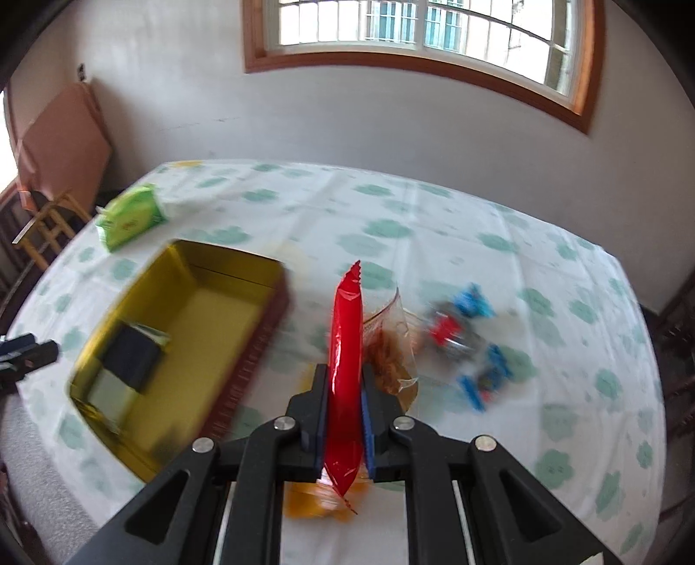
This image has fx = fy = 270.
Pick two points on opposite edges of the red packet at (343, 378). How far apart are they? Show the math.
Physical size ≈ 1.3 cm
Opposite edges: (329, 378), (360, 379)
Size in pixels = √((360 − 329)² + (379 − 378)²) = 31 px
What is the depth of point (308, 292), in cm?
29.7
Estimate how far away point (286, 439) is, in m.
0.073
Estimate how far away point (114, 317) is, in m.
0.218
